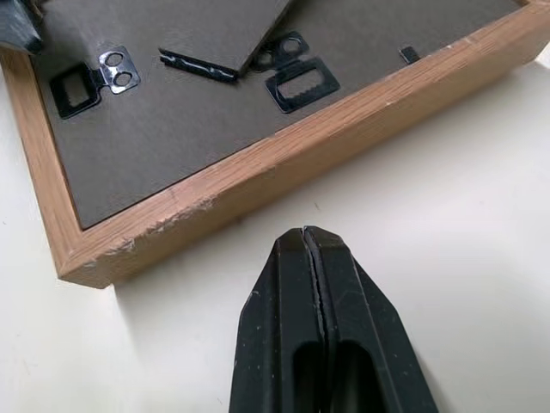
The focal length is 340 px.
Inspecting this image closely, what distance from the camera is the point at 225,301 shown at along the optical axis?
109 millimetres

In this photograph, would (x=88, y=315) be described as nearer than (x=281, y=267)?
No

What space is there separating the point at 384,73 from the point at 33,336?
0.478 feet

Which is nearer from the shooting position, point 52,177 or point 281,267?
point 281,267

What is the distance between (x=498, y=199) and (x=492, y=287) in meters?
0.030

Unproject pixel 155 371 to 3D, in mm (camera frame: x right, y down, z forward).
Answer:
(-36, 51, 103)

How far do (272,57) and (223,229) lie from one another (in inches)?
2.53

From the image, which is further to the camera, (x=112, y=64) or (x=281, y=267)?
(x=112, y=64)

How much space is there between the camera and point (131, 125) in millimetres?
112

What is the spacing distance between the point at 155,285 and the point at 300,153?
6.4cm

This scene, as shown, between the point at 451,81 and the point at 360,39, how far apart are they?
0.035 metres

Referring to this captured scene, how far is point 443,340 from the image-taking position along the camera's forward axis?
0.316 feet

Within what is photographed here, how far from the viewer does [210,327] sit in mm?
109

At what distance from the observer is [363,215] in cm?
11.6

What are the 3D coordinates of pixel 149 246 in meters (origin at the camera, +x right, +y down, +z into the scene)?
(-0.036, 0.012, 0.100)

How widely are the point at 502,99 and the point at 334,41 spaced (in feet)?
0.223

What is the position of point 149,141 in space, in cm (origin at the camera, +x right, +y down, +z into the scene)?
(-3.9, -2.1, 10.9)

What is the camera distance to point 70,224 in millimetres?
96

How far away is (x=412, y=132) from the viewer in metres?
0.126

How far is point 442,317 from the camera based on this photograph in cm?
9.9

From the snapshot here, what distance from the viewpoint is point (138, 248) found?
0.318 ft
